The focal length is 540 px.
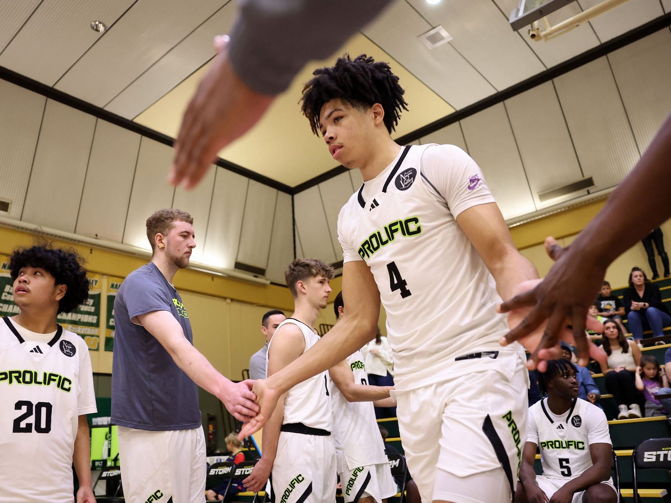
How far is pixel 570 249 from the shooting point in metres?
1.12

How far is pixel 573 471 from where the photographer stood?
13.6ft

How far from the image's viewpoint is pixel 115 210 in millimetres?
11402

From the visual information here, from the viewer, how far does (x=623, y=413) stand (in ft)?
20.2

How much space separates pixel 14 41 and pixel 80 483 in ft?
28.7

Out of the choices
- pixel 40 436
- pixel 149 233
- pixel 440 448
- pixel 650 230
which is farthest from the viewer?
pixel 149 233

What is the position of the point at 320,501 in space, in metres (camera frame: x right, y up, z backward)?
(-0.10, -1.60, -3.45)

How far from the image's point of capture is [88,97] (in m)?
10.6

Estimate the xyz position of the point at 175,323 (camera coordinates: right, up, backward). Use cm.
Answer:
(-85, -38, -282)

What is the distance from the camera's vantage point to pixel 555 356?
1.08 meters

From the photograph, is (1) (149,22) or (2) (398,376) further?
(1) (149,22)

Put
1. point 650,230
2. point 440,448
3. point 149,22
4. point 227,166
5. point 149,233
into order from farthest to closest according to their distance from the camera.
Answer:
point 227,166 → point 149,22 → point 149,233 → point 440,448 → point 650,230

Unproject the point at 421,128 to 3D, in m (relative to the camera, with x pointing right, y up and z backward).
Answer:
(2.08, 3.01, -13.41)

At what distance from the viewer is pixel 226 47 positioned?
878 mm

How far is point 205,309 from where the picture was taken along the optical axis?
12.9m

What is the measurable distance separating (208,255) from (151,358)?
1043cm

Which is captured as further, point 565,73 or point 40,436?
point 565,73

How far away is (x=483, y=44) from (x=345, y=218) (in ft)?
31.1

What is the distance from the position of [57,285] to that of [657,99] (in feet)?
38.0

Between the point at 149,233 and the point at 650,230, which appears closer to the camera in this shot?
the point at 650,230

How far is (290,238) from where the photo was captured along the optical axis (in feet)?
50.7

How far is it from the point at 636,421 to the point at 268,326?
3792 mm

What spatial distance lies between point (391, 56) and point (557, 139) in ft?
13.7
